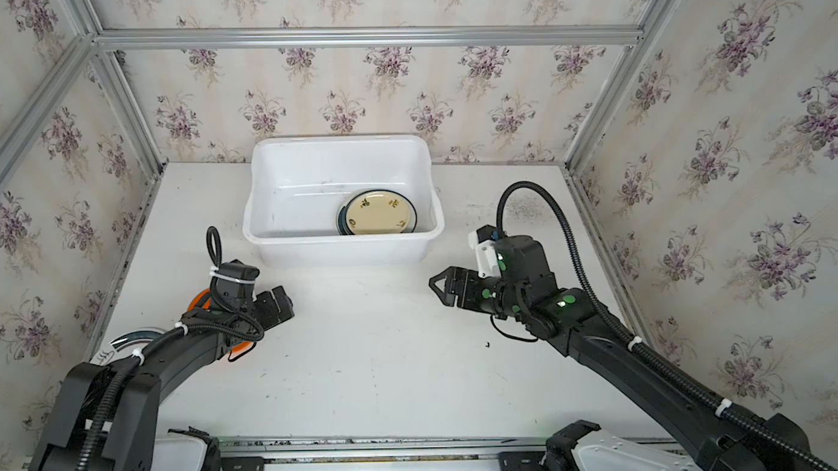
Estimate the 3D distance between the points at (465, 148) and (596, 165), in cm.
35.4
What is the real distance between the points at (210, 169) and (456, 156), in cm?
70.7
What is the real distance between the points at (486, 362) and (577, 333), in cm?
38.5
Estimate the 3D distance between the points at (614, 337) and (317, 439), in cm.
54.2
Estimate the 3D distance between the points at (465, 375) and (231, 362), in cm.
44.8
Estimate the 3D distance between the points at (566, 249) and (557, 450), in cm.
33.0
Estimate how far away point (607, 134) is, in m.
1.167
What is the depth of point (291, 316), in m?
0.835
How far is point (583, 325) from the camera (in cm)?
55.7
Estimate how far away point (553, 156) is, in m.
1.297
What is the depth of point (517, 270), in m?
0.637
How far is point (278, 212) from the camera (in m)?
1.120
